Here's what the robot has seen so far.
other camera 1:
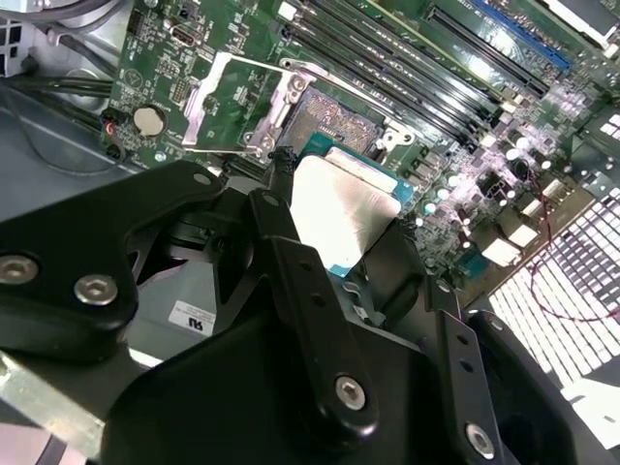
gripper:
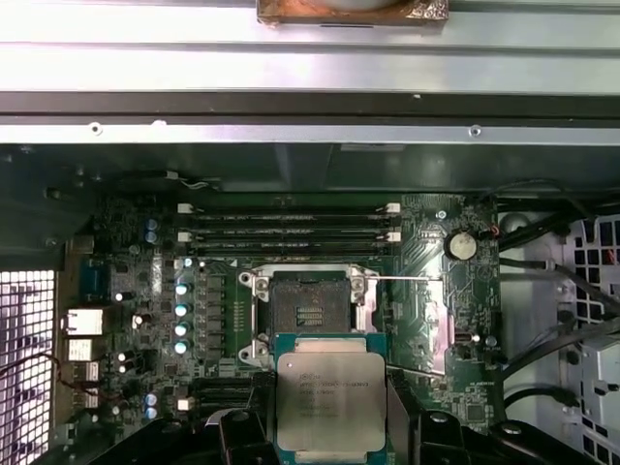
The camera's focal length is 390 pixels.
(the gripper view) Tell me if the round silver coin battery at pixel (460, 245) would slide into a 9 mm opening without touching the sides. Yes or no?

no

